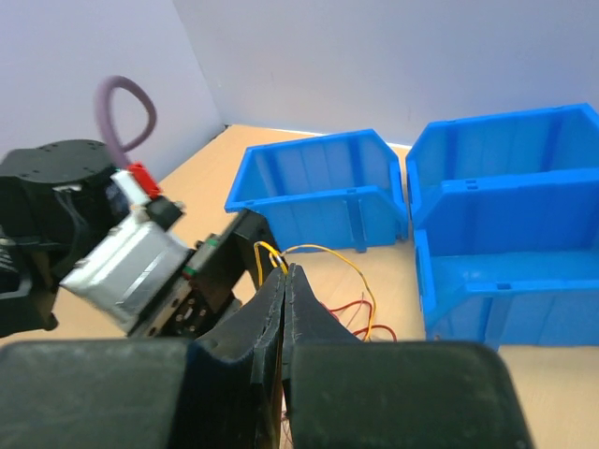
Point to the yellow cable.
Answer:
(328,250)

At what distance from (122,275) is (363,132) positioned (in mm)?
461

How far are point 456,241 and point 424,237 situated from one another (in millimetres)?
48

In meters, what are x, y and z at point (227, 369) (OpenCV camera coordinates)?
(-0.009, 0.017, 0.043)

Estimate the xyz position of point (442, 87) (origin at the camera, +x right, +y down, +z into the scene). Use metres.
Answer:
(0.224, -0.222, 0.584)

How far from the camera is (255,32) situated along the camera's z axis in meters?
0.719

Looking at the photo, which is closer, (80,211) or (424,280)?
(80,211)

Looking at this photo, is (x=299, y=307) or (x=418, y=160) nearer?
(x=299, y=307)

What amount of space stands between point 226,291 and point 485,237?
1.133 ft

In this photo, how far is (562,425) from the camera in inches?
12.90

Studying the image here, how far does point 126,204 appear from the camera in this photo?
24.0 centimetres

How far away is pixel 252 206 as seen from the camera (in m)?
0.486

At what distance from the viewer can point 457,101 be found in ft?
1.924

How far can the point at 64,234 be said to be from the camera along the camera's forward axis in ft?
0.762

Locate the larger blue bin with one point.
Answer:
(505,215)

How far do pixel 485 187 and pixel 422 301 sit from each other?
146 millimetres

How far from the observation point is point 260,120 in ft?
2.946

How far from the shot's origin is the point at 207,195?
2.396 ft

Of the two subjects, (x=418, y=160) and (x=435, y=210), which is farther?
(x=418, y=160)
